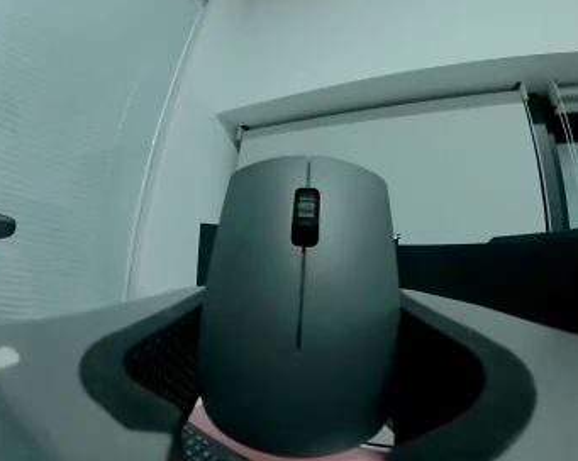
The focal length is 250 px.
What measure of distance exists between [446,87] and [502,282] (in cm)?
79.7

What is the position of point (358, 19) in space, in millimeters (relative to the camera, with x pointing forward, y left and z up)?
(798, -284, 853)

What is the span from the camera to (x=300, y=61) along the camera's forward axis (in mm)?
918

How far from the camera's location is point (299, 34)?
3.104 ft

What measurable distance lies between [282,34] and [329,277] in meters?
1.313

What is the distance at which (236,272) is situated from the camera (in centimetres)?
9.9

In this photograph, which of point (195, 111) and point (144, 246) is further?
point (195, 111)

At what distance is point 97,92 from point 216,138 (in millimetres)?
566

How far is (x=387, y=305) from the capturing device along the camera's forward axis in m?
0.097

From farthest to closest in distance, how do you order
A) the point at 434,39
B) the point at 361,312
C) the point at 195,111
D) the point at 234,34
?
the point at 234,34
the point at 195,111
the point at 434,39
the point at 361,312

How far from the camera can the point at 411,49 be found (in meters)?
0.682

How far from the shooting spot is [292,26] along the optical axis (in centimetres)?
97.5

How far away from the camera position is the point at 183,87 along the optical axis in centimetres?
96.3

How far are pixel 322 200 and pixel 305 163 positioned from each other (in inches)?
0.65

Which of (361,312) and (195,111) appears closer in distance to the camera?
(361,312)

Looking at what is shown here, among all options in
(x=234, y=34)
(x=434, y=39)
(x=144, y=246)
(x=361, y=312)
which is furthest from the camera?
(x=234, y=34)

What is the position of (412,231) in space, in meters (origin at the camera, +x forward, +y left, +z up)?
(0.800, -0.405, -0.014)

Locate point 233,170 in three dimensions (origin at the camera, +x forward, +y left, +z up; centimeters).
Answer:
(128.0, 29.1, 30.2)

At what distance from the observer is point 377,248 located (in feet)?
0.326

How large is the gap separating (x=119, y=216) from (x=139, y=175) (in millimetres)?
171

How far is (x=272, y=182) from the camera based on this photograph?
0.100m

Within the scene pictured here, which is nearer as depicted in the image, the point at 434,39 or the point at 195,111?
the point at 434,39

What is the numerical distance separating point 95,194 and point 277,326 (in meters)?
0.957
